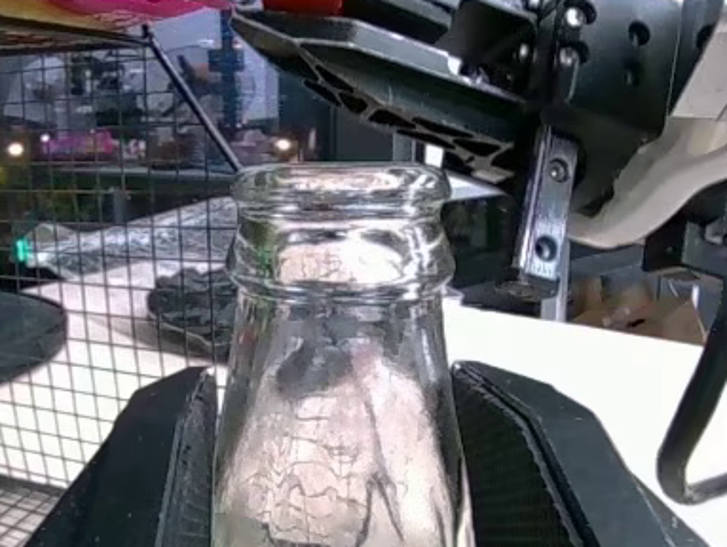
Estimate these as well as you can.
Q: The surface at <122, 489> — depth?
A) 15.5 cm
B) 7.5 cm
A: B
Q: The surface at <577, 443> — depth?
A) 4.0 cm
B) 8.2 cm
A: B
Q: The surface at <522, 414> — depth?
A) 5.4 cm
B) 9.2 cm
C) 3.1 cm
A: B
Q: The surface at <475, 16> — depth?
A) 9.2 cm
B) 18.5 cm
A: B
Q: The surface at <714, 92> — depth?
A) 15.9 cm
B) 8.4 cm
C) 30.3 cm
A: A
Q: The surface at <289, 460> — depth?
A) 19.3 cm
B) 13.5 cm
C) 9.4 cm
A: C
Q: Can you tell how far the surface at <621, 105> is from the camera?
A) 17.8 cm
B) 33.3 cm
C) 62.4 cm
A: A
